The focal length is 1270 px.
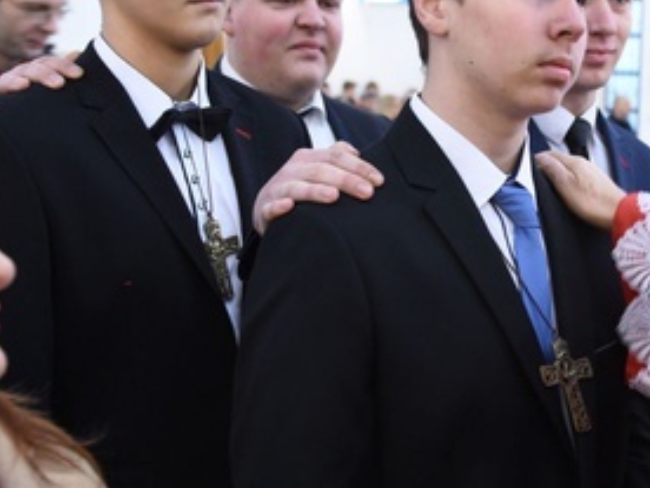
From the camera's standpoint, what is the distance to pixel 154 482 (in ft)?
7.60

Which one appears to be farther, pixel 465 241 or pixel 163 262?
pixel 163 262

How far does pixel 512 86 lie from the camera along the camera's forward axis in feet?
6.52

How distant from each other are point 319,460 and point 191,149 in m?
0.99

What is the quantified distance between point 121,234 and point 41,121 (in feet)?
0.84

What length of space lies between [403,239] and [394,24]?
16094 mm

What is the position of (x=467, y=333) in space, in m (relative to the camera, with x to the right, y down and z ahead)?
(0.21, 0.13, 1.83)

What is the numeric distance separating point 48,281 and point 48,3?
2684 millimetres

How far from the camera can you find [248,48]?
3.96m

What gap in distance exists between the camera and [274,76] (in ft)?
12.9

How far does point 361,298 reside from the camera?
179cm

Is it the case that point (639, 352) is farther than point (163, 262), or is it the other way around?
point (163, 262)

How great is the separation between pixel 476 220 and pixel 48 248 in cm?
80

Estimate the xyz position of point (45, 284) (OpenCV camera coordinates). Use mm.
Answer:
(-469, 69, 2276)

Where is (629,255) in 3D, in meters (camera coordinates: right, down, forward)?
(0.47, 0.02, 1.91)

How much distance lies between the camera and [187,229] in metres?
2.37

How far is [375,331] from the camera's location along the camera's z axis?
1805mm

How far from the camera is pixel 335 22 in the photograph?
409 cm

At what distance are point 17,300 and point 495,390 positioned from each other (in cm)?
89

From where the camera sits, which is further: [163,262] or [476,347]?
[163,262]

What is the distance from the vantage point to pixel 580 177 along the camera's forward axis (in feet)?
6.86
